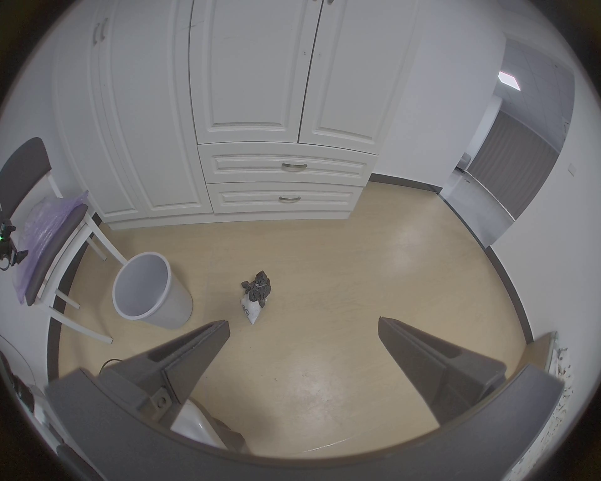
| larger camera distance pixel column 252, row 199 or pixel column 353, row 381 | Pixel column 252, row 199. |
| pixel column 279, row 317 z-depth | 0.599 meters. |
| depth reading for pixel column 257, row 162 | 0.626 meters. |
